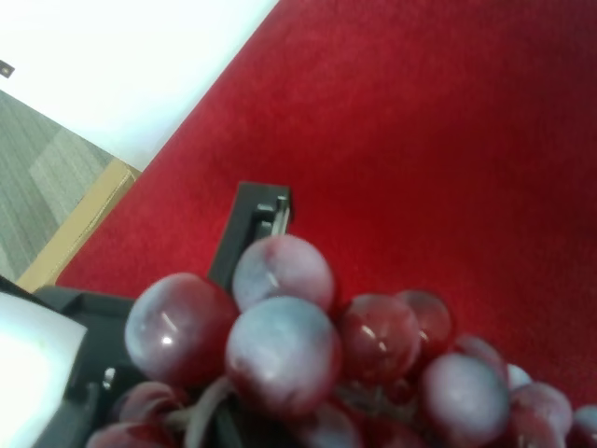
<question>Which would the camera see as farther away: point [163, 127] or point [284, 153]?</question>
<answer>The farther one is point [163, 127].</answer>
<question>What's the depth to point [95, 94]?</question>
<answer>Point [95, 94] sits about 50.5 centimetres away.</answer>
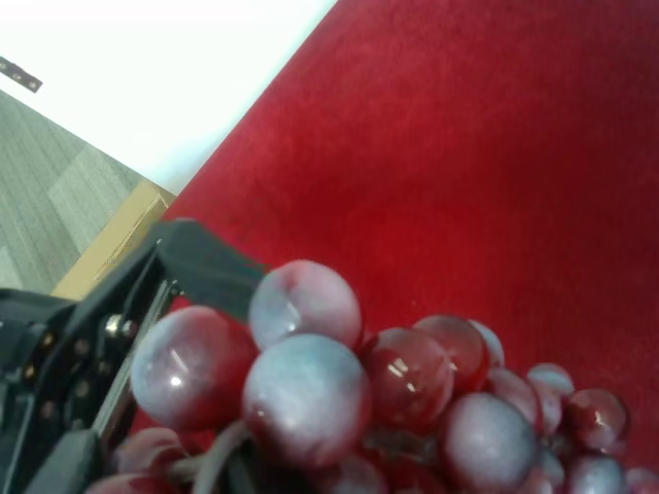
<question>Which would the camera see as farther away: point [552, 237] or point [269, 112]?</question>
<answer>The farther one is point [269, 112].</answer>
<question>What's the depth to point [406, 80]?</question>
<answer>Point [406, 80] sits about 44.6 centimetres away.</answer>
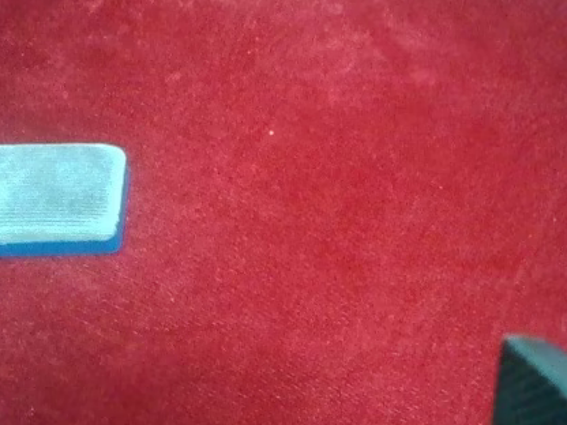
<question>What's the depth to point [177, 190]?</question>
<answer>Point [177, 190] sits about 41.5 centimetres away.</answer>
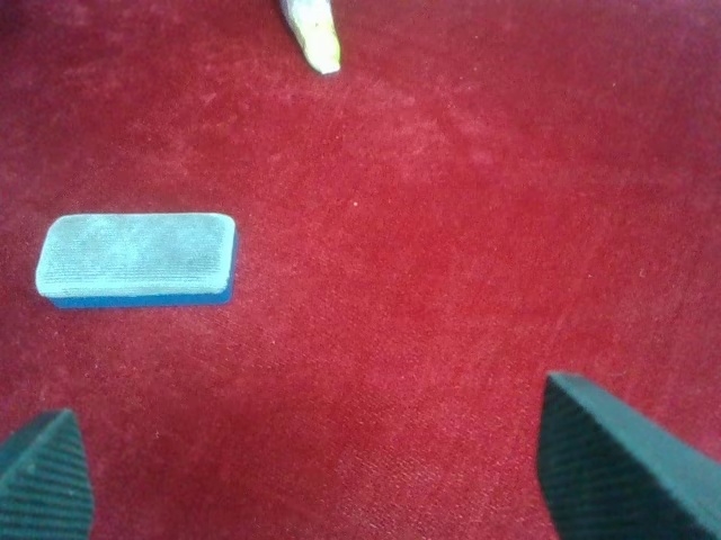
<question>What's the depth to point [300, 207]?</question>
<answer>Point [300, 207] sits about 43.0 centimetres away.</answer>
